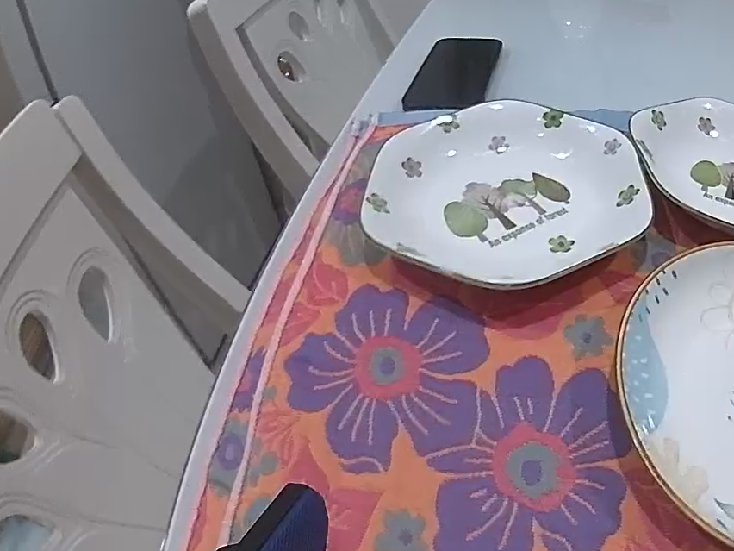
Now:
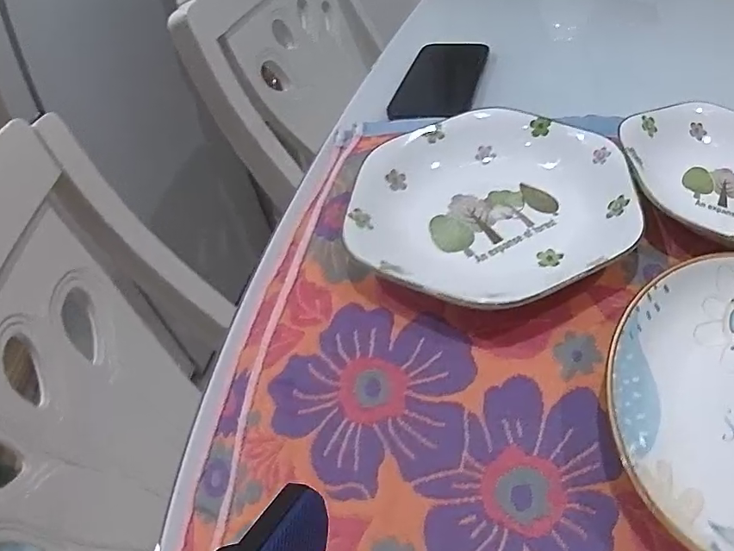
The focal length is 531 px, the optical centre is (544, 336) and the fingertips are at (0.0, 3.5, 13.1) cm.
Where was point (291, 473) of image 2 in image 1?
[306, 447]
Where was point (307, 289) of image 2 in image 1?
[324, 270]
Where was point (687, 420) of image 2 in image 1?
[694, 401]
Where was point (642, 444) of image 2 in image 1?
[650, 422]
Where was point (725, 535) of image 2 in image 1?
[730, 513]
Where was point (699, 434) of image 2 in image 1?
[705, 414]
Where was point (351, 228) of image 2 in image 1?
[369, 211]
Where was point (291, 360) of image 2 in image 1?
[307, 337]
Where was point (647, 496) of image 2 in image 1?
[655, 472]
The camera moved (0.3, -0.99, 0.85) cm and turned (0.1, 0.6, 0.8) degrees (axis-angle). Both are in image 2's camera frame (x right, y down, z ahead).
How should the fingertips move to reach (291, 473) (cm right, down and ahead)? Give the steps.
In image 1: (306, 447)
Lens distortion: too large to triangulate
Depth by eye ≈ 23.8 cm
Right of the camera ≈ -12.7 cm
Down from the camera ≈ 6.9 cm
Offset = (right, down, depth) - fingertips = (-12.7, 6.9, 23.8) - (0.0, 3.5, 13.1) = (-12.7, 3.4, 10.7) cm
Between the fingers? no
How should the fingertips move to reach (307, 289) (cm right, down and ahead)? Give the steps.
In image 1: (324, 270)
Lens distortion: too large to triangulate
Depth by eye ≈ 30.9 cm
Right of the camera ≈ -14.9 cm
Down from the camera ≈ -3.0 cm
Offset = (right, down, depth) - fingertips = (-14.9, -3.0, 30.9) - (0.0, 3.5, 13.1) = (-14.9, -6.5, 17.8) cm
Between the fingers? no
